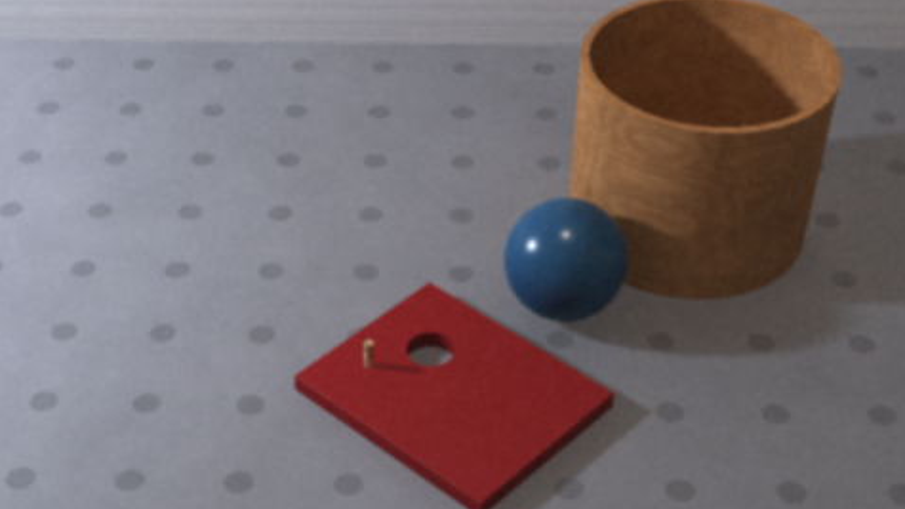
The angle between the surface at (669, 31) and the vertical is 0 degrees.
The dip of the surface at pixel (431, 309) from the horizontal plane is 0 degrees.
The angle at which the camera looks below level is 39 degrees.
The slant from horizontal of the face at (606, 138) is 90 degrees.
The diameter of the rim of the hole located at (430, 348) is 2.6 cm.
